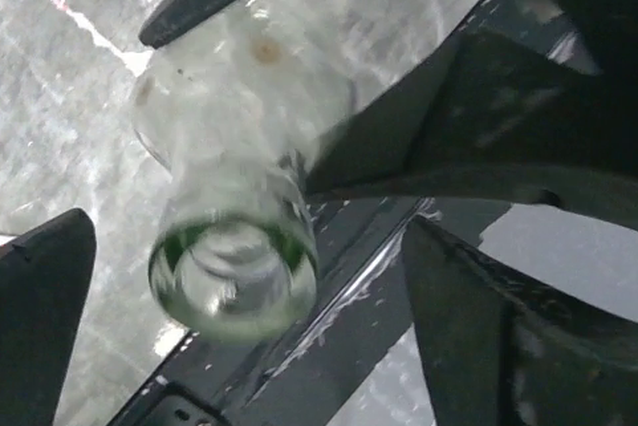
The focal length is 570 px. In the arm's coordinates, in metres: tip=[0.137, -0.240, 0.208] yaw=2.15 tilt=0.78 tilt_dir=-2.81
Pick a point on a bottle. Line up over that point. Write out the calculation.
Bottle: pixel (242, 242)
Spot straight below the gripper: (247, 219)
Error right in the image ≈ -0.011 m
Error up in the image ≈ 0.009 m (measured parallel to the ground, though from here the point appears below the landing spot)
Image right, in the arm's axes = (cos(yaw), sin(yaw)) = (cos(2.15), sin(2.15)) = (-0.547, 0.837)
Image up, in the arm's axes = (-sin(yaw), cos(yaw)) = (-0.837, -0.547)
Move = error right × image right + error up × image up = -0.011 × (-0.547, 0.837) + 0.009 × (-0.837, -0.547) = (-0.002, -0.014) m
Goal = tip + move = (0.137, -0.240) + (-0.002, -0.014) = (0.135, -0.254) m
Distance to move = √((-0.002)² + (-0.014)²) = 0.014 m
Lined up to begin with (within 0.02 m)? 0.014 < 0.02, so yes
